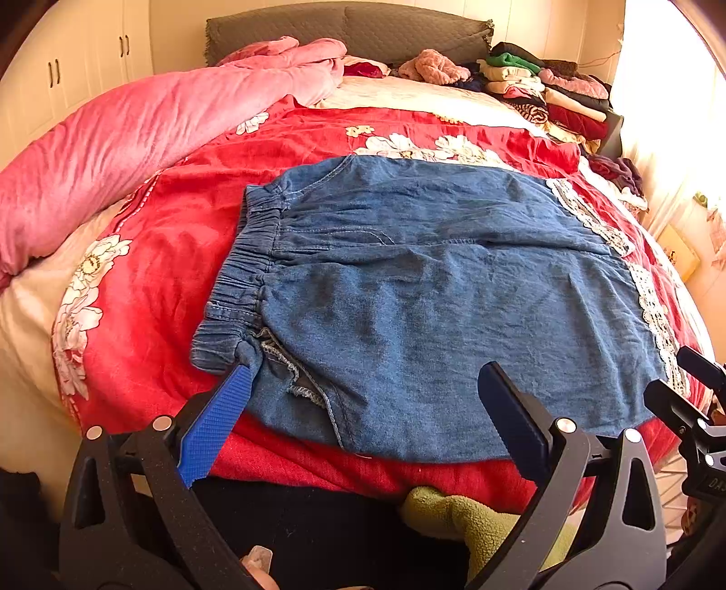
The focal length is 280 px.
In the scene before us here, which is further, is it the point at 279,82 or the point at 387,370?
the point at 279,82

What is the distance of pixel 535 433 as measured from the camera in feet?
0.202

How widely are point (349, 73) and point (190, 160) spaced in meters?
1.443

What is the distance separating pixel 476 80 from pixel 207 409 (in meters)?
2.024

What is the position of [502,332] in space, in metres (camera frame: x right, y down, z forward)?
(0.104, 0.032, 0.188)

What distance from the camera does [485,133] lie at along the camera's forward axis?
0.452 metres

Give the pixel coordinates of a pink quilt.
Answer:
(135, 132)

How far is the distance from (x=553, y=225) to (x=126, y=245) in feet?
1.718

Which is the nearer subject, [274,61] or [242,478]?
[242,478]

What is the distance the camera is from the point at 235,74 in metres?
0.445

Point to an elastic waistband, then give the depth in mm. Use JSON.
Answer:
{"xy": [240, 277], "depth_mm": 182}

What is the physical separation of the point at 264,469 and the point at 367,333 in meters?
0.105

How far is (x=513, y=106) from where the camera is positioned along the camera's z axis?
1.233 meters

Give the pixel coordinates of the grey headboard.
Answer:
(349,32)

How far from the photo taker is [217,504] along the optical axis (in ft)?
0.363

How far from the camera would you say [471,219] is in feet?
0.831

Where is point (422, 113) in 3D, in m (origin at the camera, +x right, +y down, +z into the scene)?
(0.130, -0.383, 0.514)

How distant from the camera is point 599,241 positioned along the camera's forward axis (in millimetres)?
279

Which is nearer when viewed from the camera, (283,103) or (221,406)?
(221,406)

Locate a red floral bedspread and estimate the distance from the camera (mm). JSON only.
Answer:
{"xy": [164, 253], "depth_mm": 220}

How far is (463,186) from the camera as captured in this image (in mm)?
304
